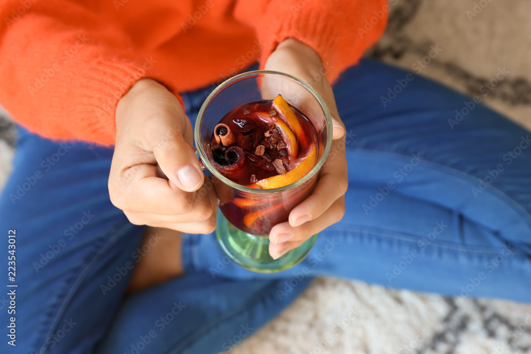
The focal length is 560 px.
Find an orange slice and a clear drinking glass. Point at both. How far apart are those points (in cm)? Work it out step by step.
Orange slice: at (290, 173), depth ≈ 33.1 cm
Clear drinking glass: at (251, 198), depth ≈ 34.1 cm
Gap in the image plane ≈ 2.7 cm
Depth gap = 34.1 - 33.1 = 1.0 cm
Straight-line distance = √(gap in the image plane² + depth gap²) = √(2.7² + 1.0²) = 2.9 cm
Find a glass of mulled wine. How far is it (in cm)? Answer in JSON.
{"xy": [261, 160], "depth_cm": 34.7}
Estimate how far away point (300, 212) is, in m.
0.358
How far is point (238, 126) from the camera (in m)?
0.360
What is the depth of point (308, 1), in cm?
46.3
